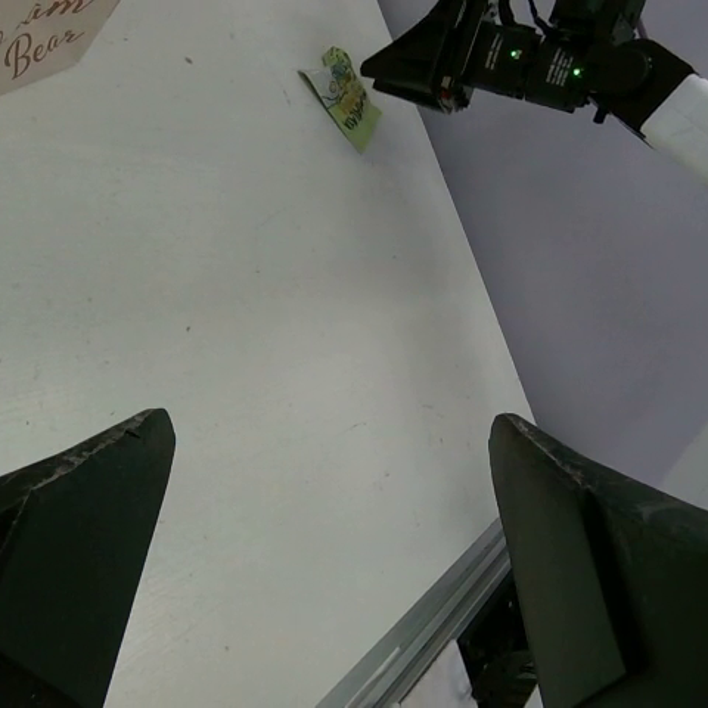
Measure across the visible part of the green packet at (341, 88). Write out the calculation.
Actual size ≈ 9.0 cm
Edges: (323, 63), (373, 132)
Size in pixels = √((373 - 323)² + (132 - 63)²) = 85 px
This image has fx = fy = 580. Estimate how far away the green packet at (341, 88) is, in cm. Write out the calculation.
Depth = focal length × actual size / size in pixels = 580 × 9.0 / 85 = 61.4 cm
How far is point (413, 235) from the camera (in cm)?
66.1
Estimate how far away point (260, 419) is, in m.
0.414
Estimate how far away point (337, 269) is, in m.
0.534
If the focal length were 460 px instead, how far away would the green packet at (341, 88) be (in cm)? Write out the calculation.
Depth = focal length × actual size / size in pixels = 460 × 9.0 / 85 = 48.7 cm
